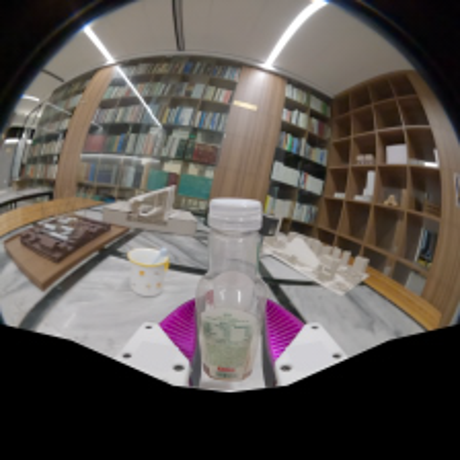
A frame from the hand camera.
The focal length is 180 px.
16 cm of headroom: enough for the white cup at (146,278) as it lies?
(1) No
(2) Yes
(2)
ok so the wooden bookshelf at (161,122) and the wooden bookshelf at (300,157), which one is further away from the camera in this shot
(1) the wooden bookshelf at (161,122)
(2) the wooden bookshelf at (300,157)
(2)
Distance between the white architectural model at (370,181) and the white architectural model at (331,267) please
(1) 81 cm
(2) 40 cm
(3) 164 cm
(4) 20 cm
(3)
